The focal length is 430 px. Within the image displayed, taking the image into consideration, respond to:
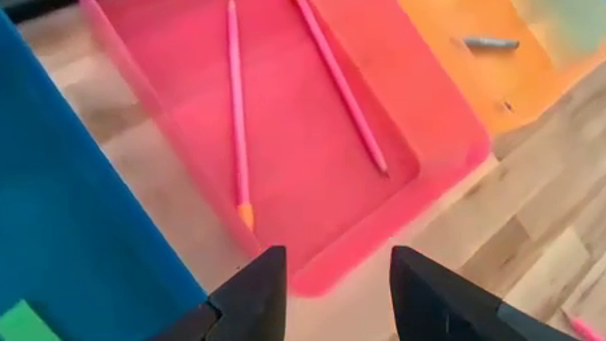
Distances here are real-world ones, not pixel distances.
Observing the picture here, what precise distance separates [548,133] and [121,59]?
0.38 meters

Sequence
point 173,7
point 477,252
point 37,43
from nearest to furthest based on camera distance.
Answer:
point 37,43, point 173,7, point 477,252

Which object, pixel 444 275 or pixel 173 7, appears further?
pixel 173 7

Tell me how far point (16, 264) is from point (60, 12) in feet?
0.55

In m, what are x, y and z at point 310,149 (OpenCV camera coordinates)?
(0.006, -0.015, 0.328)

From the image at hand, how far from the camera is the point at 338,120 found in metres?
0.34

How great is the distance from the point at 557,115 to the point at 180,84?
36.4 cm

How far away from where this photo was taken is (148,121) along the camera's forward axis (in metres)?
0.29

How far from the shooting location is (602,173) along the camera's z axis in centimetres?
43.0

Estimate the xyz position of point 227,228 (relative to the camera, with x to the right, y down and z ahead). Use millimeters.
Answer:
(-51, 39, 291)

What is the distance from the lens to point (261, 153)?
315 millimetres

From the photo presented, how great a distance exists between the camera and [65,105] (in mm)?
218

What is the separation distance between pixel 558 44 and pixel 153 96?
1.348ft

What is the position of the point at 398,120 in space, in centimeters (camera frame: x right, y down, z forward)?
(8.0, -4.1, 36.0)

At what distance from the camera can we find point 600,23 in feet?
1.34

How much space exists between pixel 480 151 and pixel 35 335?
0.30 m

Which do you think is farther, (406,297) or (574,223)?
(574,223)

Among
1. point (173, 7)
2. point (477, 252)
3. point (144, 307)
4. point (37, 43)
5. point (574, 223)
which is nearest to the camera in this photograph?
point (144, 307)

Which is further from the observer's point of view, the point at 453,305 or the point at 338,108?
the point at 338,108

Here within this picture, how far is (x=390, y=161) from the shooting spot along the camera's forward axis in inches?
13.76

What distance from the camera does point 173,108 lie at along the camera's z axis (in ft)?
0.99

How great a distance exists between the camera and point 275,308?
0.08 meters

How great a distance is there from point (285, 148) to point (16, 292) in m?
0.19
